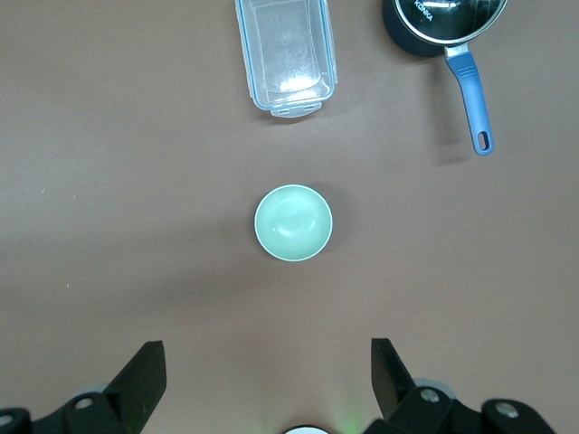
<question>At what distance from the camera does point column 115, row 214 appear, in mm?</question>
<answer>The camera is 655 millimetres from point column 115, row 214.</answer>
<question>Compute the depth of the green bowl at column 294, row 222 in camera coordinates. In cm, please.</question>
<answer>About 64.1 centimetres from the camera.</answer>
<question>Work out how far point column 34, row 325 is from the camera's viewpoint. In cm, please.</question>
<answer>Depth: 69.5 centimetres.</answer>
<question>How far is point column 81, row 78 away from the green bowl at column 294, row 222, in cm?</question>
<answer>Straight line: 45.7 centimetres.</answer>
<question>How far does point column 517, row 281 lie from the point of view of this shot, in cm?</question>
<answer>The depth is 65.7 centimetres.</answer>
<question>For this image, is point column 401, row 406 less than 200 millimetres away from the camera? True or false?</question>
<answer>True</answer>
